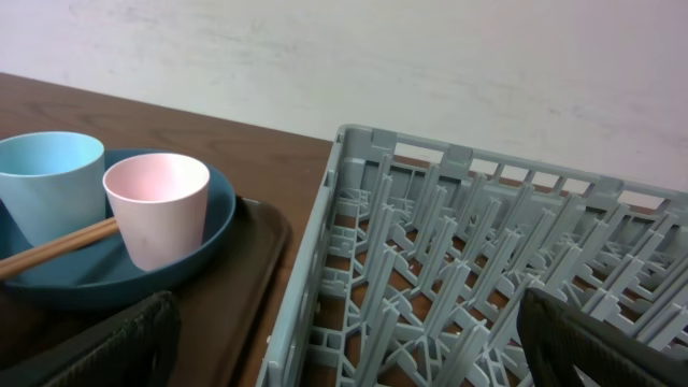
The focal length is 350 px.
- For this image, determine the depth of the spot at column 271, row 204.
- approx. 16.1 inches
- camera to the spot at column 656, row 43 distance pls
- approx. 19.2 inches
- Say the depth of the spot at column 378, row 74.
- approx. 21.6 inches
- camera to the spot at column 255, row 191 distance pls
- approx. 17.2 inches
